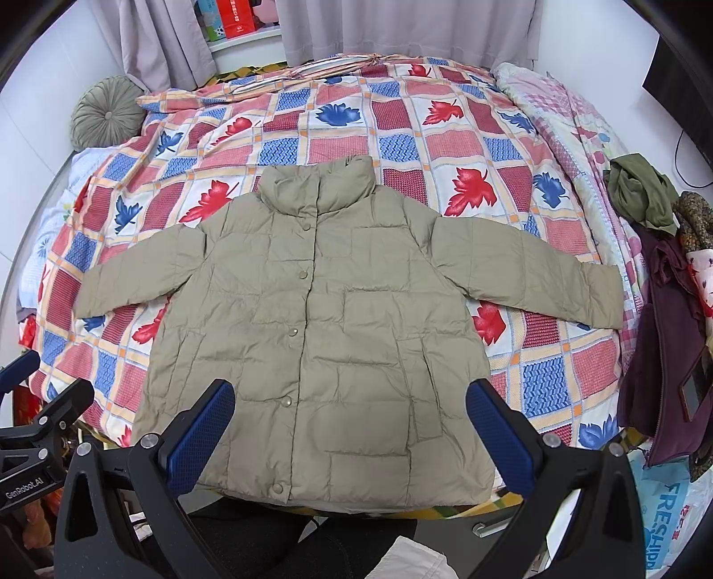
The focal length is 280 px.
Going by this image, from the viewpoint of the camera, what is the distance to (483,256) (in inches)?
16.58

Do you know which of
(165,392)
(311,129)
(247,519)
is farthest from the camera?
(311,129)

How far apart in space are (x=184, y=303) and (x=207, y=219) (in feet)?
0.633

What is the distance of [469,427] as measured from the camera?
323 millimetres

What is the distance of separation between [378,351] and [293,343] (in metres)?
0.124

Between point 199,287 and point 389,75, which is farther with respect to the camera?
point 389,75

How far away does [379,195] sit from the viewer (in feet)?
1.598

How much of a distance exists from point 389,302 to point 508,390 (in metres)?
0.239

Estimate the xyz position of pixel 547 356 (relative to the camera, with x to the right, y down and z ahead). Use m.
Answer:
(0.336, 0.088, 0.375)

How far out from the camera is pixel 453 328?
392 mm

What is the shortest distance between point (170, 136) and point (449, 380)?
1.003 meters

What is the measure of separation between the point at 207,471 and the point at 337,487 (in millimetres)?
187

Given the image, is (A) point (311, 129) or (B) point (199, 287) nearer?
(B) point (199, 287)

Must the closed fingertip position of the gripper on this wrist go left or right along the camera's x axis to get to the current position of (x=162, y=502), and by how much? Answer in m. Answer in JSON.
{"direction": "left", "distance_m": 0.051}

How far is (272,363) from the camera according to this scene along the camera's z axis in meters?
0.381

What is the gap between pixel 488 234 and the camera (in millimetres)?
438

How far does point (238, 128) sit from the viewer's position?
0.612 meters

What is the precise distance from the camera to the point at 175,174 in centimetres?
56.9

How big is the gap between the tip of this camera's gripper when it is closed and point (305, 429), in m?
0.249

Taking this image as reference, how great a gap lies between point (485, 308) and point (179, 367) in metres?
0.516

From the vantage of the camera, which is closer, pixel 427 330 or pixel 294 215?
pixel 427 330

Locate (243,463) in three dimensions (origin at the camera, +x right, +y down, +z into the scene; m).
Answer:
(-0.143, 0.213, 0.307)

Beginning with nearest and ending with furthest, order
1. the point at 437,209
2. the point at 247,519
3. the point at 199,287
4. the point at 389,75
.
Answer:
1. the point at 247,519
2. the point at 199,287
3. the point at 437,209
4. the point at 389,75

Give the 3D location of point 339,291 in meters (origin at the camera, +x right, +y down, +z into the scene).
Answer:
(-0.016, -0.023, 0.436)

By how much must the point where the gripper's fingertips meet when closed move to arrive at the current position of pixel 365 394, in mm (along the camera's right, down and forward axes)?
(20, 84, 229)

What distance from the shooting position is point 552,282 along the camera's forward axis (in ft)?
1.278

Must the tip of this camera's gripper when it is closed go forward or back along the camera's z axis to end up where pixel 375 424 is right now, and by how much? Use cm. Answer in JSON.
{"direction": "forward", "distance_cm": 20.7}
